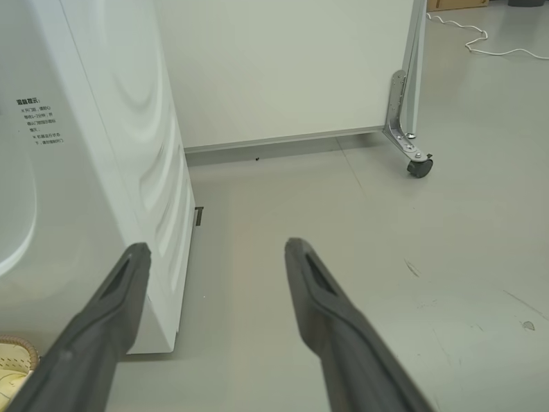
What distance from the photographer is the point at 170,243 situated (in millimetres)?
584

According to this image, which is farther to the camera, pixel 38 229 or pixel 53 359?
pixel 38 229

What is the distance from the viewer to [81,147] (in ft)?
1.03

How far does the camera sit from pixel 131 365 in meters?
0.56

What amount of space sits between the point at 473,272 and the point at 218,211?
560 mm

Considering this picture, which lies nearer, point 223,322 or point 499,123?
point 223,322

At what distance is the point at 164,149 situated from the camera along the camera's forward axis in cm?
60.6

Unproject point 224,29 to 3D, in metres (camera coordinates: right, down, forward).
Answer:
(-0.121, -0.431, 0.838)

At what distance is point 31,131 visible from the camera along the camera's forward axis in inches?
11.65

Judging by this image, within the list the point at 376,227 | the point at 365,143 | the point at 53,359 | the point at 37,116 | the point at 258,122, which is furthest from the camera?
the point at 365,143

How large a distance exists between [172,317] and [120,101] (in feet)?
1.17

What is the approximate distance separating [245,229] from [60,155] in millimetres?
555

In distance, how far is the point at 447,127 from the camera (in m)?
1.20

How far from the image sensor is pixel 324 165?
1054mm

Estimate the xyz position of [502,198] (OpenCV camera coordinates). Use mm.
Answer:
(527, -17, 897)

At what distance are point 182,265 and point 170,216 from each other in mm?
120

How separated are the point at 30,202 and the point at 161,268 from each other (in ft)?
0.70

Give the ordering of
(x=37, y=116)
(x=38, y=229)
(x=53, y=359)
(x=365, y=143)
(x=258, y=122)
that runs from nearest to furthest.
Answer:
(x=53, y=359) < (x=37, y=116) < (x=38, y=229) < (x=258, y=122) < (x=365, y=143)

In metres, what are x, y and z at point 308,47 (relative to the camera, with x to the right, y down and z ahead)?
(0.082, -0.401, 0.903)

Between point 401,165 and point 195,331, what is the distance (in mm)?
730

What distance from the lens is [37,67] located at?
265 millimetres

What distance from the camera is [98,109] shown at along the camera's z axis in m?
0.34

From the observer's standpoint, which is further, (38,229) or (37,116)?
(38,229)
